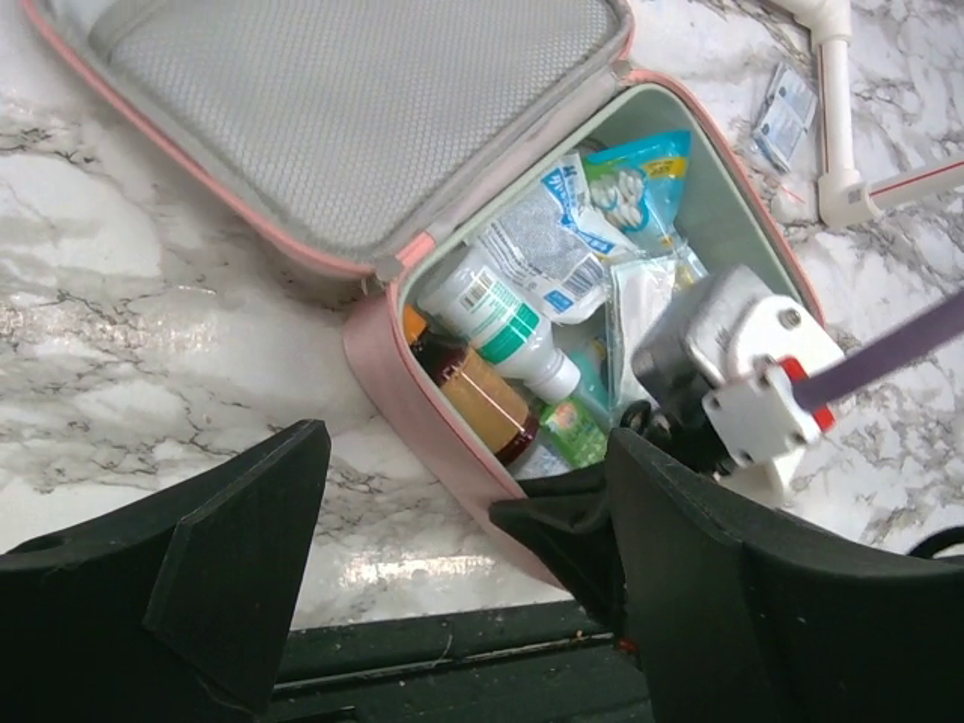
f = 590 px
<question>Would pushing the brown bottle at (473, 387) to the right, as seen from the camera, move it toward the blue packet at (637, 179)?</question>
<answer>Yes.</answer>
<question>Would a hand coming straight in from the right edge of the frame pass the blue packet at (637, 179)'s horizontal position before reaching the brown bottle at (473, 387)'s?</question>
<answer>Yes.</answer>
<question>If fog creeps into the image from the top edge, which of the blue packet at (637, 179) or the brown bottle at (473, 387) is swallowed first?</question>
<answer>The blue packet.</answer>
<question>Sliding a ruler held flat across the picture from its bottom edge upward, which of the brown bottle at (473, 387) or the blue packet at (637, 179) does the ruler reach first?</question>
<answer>The brown bottle.</answer>
